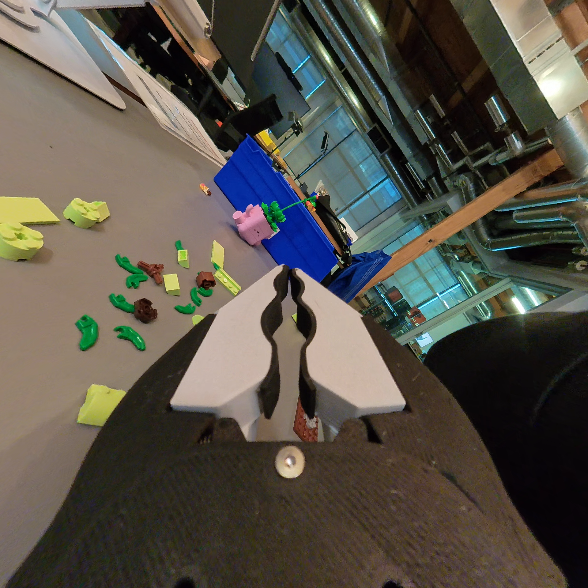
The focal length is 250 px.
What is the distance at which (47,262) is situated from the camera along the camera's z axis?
0.429ft

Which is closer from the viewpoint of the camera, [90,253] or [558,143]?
[90,253]

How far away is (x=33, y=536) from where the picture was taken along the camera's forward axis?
7.9 centimetres

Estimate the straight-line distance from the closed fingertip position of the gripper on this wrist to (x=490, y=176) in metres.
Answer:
4.639

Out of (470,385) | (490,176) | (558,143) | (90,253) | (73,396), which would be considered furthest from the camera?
(490,176)

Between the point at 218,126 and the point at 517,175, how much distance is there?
2922 millimetres

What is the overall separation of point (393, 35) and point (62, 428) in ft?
19.971

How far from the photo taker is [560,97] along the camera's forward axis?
185.8 centimetres

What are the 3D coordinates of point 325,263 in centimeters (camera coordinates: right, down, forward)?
(6.1, -6.0, 48.2)

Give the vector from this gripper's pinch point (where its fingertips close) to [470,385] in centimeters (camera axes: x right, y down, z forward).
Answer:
(13.9, 8.6, 4.2)

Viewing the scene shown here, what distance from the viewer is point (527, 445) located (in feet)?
0.459

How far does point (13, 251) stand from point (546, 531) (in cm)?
28.9

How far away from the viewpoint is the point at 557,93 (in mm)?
1856

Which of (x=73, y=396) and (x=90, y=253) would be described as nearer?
(x=73, y=396)

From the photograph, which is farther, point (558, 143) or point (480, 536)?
point (558, 143)

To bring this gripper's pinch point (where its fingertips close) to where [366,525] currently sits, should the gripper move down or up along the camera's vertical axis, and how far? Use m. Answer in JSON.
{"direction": "down", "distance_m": 0.054}

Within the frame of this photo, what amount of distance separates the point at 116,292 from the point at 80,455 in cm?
9.0

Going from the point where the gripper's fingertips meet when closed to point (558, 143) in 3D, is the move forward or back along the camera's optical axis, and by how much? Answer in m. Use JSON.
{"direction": "forward", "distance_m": 1.868}

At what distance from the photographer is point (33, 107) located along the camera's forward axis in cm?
18.9

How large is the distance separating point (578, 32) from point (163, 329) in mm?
3871

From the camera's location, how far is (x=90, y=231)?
0.166 m

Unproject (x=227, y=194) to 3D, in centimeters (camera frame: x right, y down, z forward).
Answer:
(-12.8, -19.2, 47.5)

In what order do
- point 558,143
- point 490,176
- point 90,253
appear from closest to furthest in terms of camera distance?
point 90,253
point 558,143
point 490,176

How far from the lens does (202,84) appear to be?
1.888 metres

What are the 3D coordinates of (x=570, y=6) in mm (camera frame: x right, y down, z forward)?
(2320, -2413, 2069)

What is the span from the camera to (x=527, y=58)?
184.0 cm

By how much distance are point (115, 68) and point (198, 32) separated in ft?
0.703
